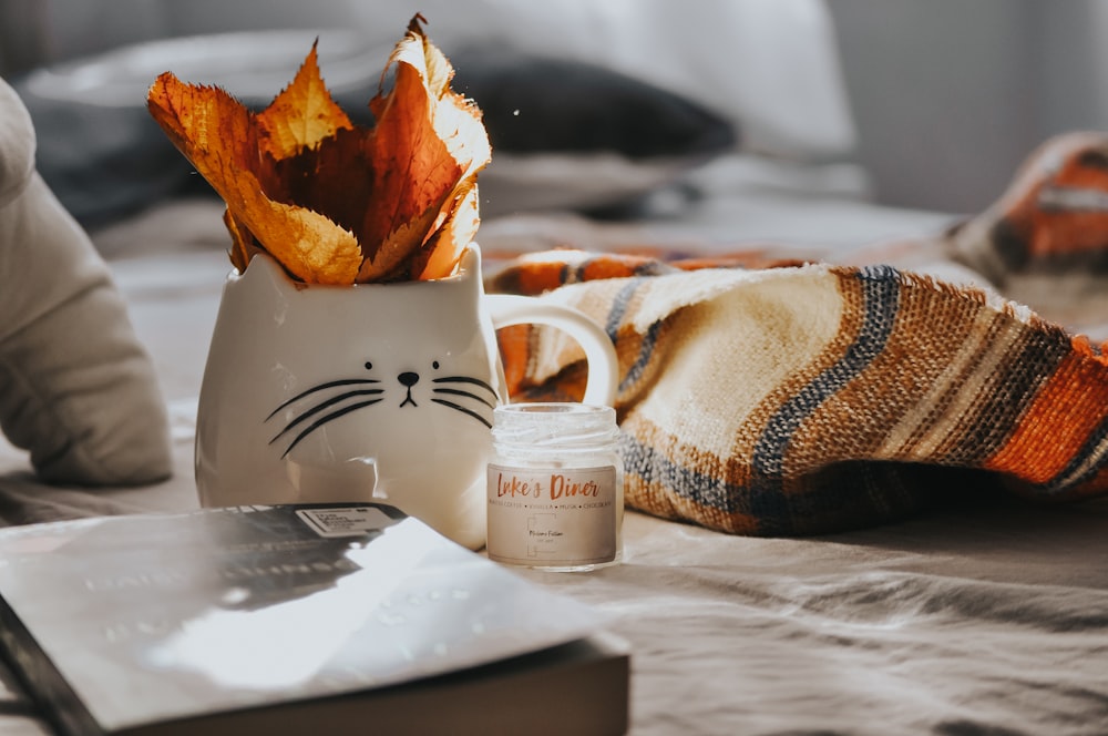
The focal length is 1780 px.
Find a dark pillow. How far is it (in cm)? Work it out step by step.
Position in the image: (512, 92)
Opposite edges: (24, 103), (734, 131)
Apparent size = √((734 - 24)² + (131 - 103)²) = 711 px
Physical size ≈ 49.2 cm
Depth = focal length · physical size / apparent size = 1780 · 49.2 / 711 = 123.2 cm
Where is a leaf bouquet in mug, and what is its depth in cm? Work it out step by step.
Position in the image: (356, 295)
Opposite edges: (316, 51), (387, 499)
Apparent size = √((387 - 316)² + (499 - 51)²) = 454 px
Physical size ≈ 14.1 cm
Depth = focal length · physical size / apparent size = 1780 · 14.1 / 454 = 55.3 cm
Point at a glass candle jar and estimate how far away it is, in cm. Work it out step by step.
Position in the image: (555, 486)
Opposite edges: (551, 404), (560, 570)
Apparent size = √((560 - 551)² + (570 - 404)²) = 166 px
Physical size ≈ 5.1 cm
Depth = focal length · physical size / apparent size = 1780 · 5.1 / 166 = 54.7 cm
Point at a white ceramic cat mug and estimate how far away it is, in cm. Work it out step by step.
Position in the image: (365, 391)
Opposite edges: (198, 411), (614, 365)
Apparent size = √((614 - 198)² + (411 - 365)²) = 419 px
Physical size ≈ 13.0 cm
Depth = focal length · physical size / apparent size = 1780 · 13.0 / 419 = 55.2 cm
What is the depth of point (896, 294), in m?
0.568
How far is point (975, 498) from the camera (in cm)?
63.4
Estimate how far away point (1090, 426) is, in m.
0.564
